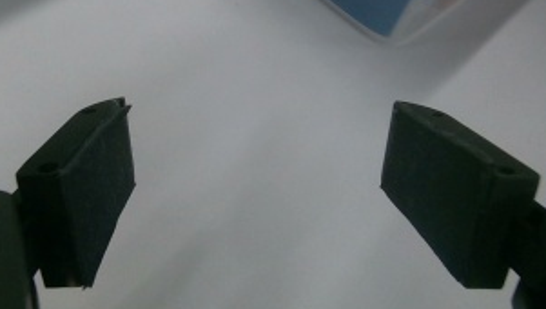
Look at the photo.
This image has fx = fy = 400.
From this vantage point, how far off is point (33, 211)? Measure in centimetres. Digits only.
7.1
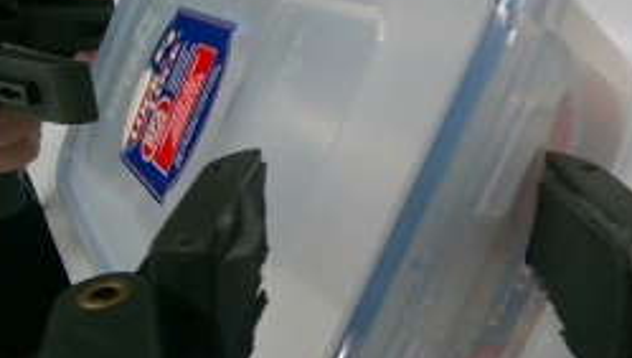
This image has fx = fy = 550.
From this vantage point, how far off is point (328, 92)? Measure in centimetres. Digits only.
11.7
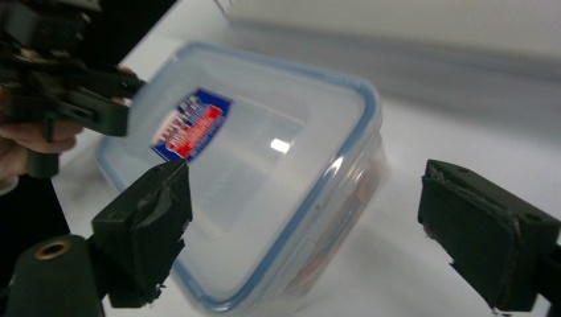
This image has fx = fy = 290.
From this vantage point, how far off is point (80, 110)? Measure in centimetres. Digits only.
19.2
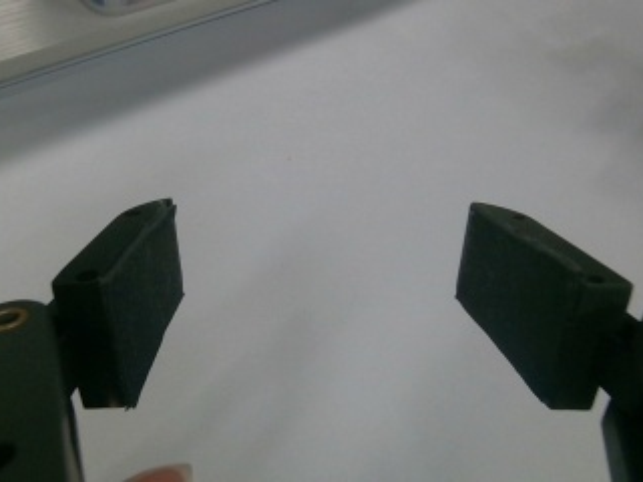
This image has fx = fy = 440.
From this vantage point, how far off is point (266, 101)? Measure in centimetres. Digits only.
24.1
